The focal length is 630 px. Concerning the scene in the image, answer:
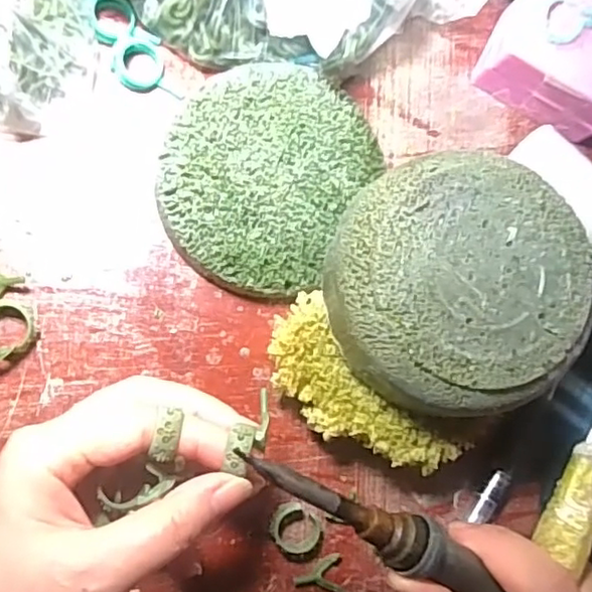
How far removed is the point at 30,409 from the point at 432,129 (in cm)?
23.8

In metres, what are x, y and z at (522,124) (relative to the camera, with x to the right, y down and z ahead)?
(0.116, -0.088, 0.339)

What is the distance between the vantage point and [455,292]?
244 mm

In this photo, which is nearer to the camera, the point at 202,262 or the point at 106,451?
the point at 106,451

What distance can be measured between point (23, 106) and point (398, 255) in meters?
0.172

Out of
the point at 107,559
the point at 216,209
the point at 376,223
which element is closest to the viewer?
the point at 107,559

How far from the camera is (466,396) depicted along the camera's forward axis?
0.804 feet

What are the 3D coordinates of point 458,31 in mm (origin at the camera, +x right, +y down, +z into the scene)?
(83, -137, 338)

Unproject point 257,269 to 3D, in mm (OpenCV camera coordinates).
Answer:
(-18, -12, 283)

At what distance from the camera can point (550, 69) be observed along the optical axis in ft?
0.994

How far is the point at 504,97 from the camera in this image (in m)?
0.333

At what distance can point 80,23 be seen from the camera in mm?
276

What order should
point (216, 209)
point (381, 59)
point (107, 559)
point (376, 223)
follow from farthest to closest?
point (381, 59) → point (216, 209) → point (376, 223) → point (107, 559)

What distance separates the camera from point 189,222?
278 millimetres

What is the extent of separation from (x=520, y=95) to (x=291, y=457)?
0.213m

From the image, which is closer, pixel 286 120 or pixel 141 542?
pixel 141 542

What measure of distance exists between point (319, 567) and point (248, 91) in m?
0.223

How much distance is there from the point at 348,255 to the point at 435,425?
86mm

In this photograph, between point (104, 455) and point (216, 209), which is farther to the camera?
point (216, 209)

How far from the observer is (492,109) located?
1.105 ft

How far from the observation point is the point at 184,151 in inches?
11.02

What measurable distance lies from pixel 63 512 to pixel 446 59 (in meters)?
0.280

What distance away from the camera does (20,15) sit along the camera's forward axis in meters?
0.254
